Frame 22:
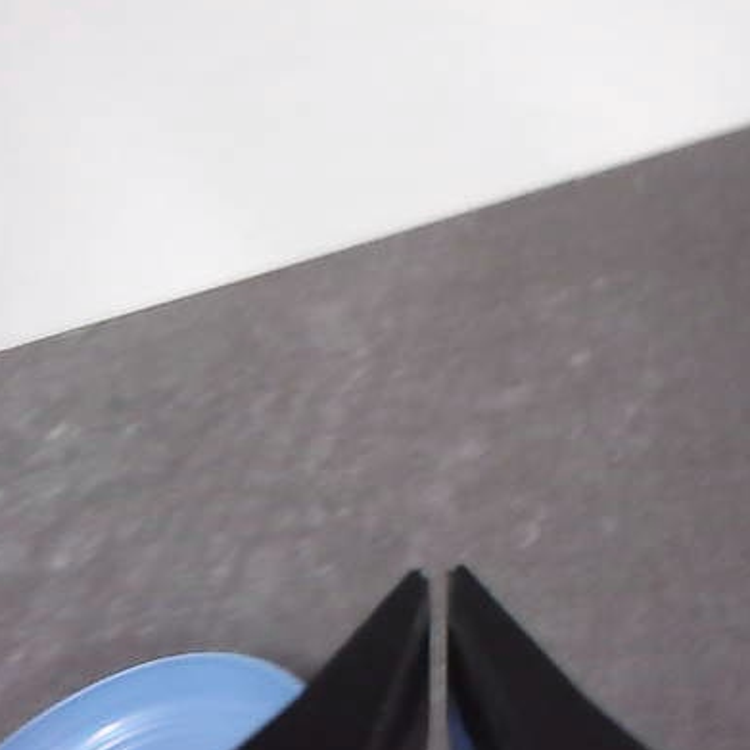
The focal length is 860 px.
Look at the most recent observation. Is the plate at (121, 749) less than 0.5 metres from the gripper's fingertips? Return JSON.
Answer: {"value": true}
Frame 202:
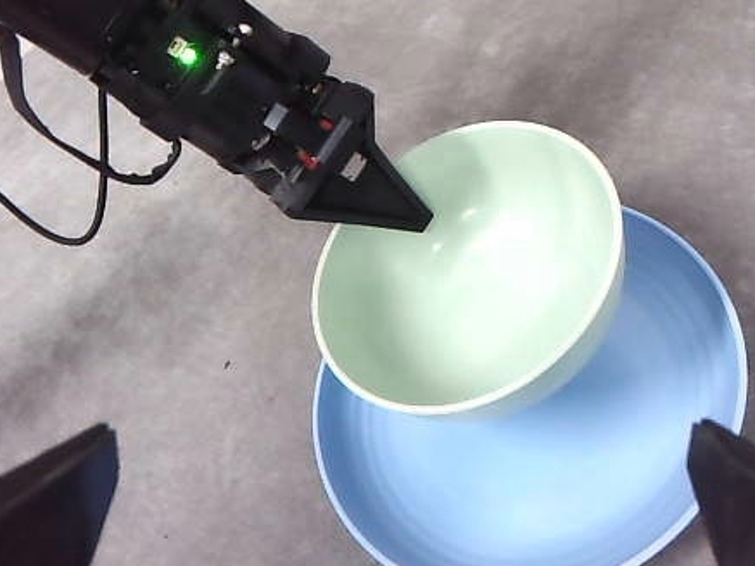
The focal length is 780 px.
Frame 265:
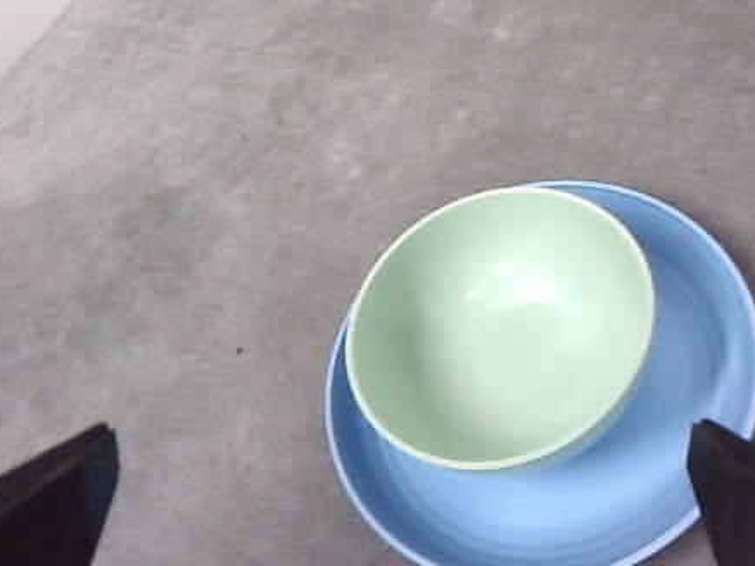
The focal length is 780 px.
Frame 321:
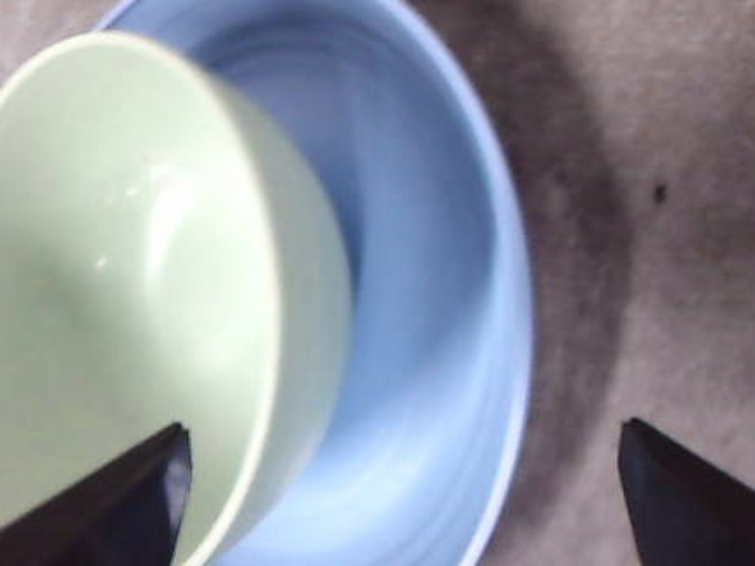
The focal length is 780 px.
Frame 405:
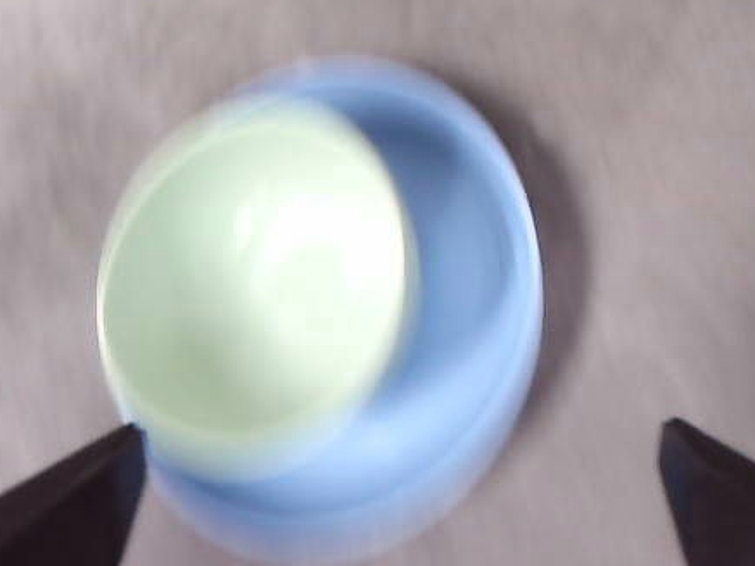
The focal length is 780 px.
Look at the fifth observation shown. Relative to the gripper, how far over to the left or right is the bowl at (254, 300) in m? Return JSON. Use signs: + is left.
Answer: {"left_m": 0.065}
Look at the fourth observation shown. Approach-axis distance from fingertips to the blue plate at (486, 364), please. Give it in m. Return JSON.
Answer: {"value_m": 0.060}
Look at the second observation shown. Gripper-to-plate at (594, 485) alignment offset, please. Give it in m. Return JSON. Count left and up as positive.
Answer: {"left_m": -0.081, "up_m": -0.136}
